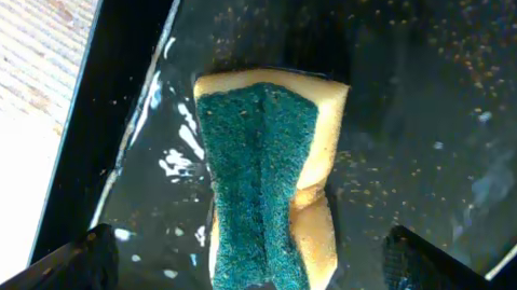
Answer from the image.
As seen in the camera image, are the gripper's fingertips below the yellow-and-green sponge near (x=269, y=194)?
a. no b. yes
b
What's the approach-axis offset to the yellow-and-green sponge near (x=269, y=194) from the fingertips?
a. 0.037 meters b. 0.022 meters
b
